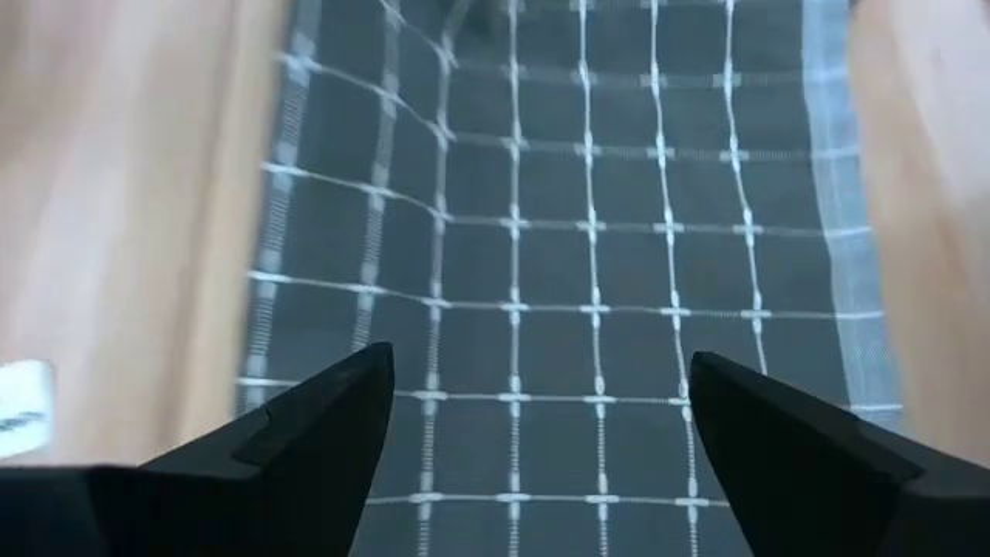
Query: What is the fingertip distance to the grey cloth at (545, 214) (meters)? Number only.
Result: 0.093
